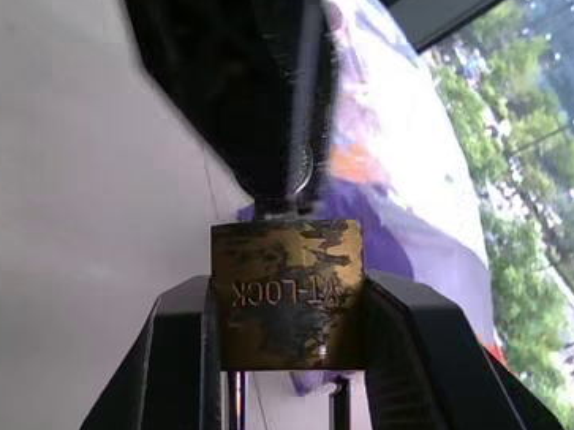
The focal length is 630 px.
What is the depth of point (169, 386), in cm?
6.9
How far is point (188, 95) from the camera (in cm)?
10.4
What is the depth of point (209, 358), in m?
0.08
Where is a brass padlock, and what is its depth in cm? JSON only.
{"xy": [287, 294], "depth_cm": 9.4}
